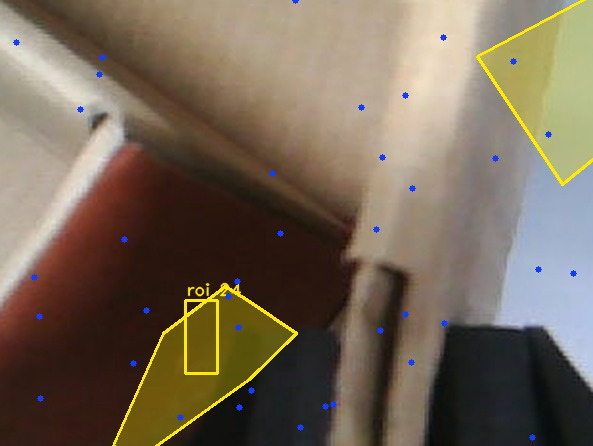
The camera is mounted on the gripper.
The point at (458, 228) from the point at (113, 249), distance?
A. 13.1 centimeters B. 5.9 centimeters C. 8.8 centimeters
C.
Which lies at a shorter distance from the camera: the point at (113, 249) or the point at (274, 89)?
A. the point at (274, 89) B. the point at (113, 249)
B.
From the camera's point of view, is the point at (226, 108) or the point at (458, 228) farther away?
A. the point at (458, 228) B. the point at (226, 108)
B.
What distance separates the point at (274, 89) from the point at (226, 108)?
1.5 centimeters.
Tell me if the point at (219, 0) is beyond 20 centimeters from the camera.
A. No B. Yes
B.
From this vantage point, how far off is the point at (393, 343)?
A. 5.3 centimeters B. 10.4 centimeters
B.
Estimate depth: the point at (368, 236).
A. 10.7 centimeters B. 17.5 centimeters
A.
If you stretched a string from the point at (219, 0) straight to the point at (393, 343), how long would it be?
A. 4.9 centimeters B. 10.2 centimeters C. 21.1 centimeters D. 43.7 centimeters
C.
